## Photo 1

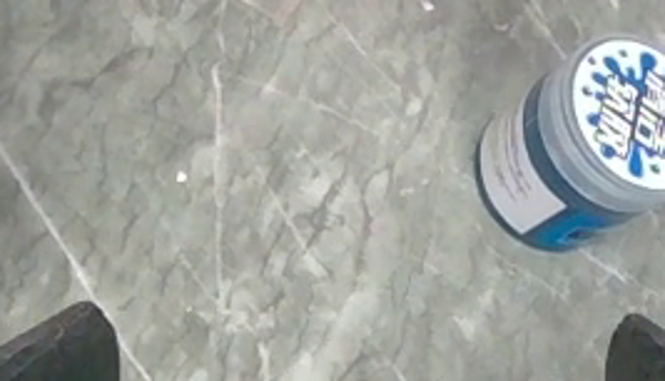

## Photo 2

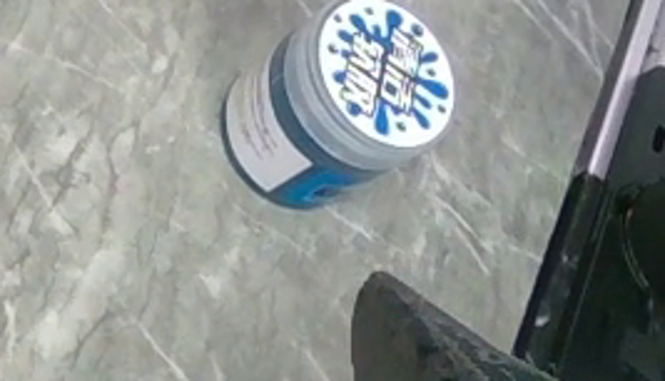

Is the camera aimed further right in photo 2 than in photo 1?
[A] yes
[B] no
[A]
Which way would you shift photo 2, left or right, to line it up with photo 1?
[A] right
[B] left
[A]
